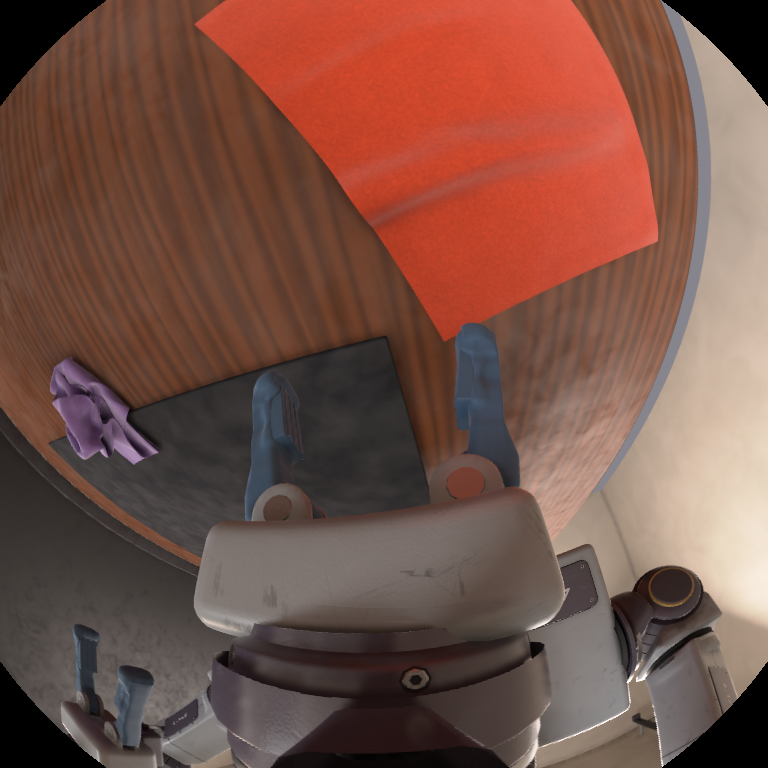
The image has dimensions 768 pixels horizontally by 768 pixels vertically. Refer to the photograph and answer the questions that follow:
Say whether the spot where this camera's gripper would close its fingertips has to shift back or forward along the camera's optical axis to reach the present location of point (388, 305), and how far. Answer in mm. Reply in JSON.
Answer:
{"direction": "forward", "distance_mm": 46}

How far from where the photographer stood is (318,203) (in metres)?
0.126

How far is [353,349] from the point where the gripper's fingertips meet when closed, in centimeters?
6.3

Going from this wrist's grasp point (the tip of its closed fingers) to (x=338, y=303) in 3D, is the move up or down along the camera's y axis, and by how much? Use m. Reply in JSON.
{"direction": "up", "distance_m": 0.041}

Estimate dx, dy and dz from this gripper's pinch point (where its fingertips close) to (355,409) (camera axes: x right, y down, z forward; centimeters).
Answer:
(-1.6, 2.7, 9.5)

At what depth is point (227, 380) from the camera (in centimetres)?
19.4

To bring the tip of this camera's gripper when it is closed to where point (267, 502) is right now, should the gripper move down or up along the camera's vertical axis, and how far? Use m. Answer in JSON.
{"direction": "down", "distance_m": 0.041}

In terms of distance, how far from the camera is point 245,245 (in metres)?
0.137

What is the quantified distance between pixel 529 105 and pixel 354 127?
9.6 cm

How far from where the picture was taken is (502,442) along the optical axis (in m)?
0.070

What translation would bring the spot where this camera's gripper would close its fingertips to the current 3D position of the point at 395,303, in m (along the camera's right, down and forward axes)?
(0.013, -0.041, 0.045)

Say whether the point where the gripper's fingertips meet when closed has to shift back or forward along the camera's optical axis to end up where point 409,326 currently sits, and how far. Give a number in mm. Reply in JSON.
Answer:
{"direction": "forward", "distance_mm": 56}

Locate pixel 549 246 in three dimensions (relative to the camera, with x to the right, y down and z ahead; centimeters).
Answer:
(10.2, -8.5, 14.1)

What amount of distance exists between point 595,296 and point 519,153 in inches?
4.75

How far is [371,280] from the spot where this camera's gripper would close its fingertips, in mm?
62

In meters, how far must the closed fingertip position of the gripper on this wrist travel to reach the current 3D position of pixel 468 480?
0.072

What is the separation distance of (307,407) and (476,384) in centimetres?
15.5

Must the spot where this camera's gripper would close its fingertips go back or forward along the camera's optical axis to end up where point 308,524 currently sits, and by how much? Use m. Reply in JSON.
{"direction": "back", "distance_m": 0.073}

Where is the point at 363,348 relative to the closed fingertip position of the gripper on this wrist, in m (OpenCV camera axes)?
(-0.007, -0.015, 0.059)

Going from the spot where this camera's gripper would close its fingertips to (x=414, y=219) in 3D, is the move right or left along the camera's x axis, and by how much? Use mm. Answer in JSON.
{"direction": "right", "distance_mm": 22}
